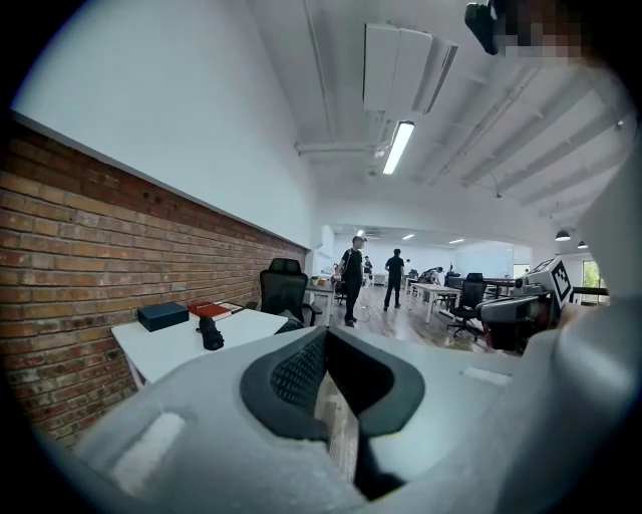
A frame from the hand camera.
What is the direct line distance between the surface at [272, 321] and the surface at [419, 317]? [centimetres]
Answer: 363
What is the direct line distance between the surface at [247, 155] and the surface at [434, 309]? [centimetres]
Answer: 529
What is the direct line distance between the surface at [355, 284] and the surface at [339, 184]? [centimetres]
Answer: 241
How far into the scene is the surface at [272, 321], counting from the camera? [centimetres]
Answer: 88
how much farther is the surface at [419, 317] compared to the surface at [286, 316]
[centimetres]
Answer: 171
